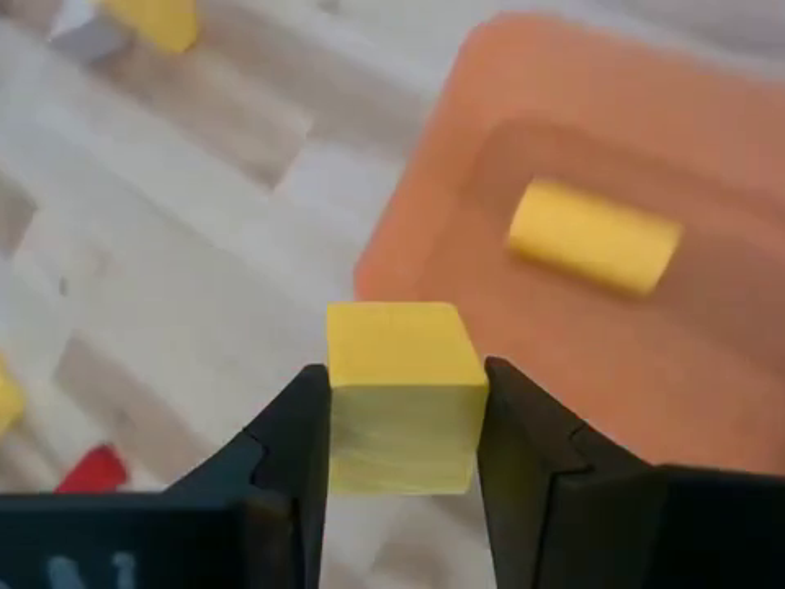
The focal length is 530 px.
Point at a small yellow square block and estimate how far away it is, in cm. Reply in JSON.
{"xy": [404, 368], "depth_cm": 10.1}
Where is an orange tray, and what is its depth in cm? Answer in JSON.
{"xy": [704, 368], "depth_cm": 22.7}
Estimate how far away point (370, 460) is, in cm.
10.3
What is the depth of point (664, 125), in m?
0.237
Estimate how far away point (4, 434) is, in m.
0.350
